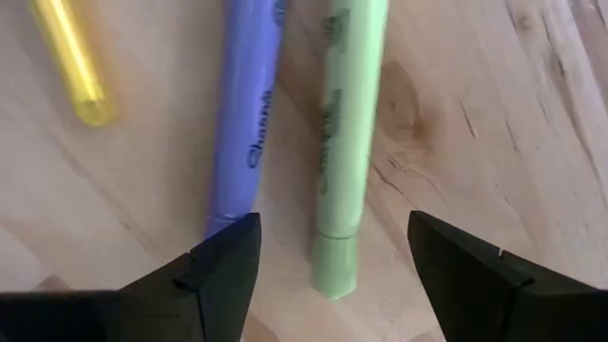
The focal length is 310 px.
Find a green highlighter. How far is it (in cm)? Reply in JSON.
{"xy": [355, 25], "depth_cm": 8.7}
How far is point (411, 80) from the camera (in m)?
0.108
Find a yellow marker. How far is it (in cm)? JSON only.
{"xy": [91, 103], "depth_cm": 10.1}
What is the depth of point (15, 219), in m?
0.119
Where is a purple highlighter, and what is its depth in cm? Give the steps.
Pixel: (256, 15)
Endpoints: (219, 116), (268, 121)
Apparent span = sqrt((268 - 219)^2 + (121 - 116)^2) = 49 px
Actual span: about 1.5 cm
Distance = focal length * actual span / apparent span = 310 * 1.5 / 49 = 9.5 cm
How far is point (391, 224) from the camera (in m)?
0.125
